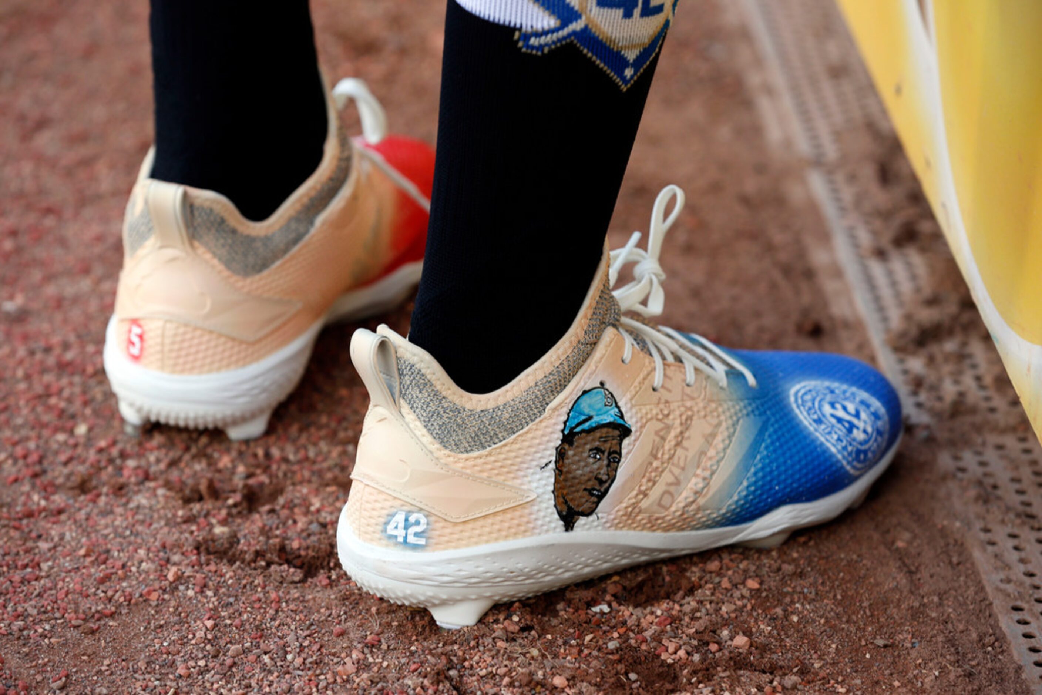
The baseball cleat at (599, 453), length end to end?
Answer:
Around 29.2 cm long.
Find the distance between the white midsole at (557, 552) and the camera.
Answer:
It's 78.1 cm away.
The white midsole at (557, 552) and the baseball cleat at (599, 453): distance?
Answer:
Roughly 5.7 cm.
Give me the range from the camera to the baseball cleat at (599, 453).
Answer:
Roughly 77.5 cm.
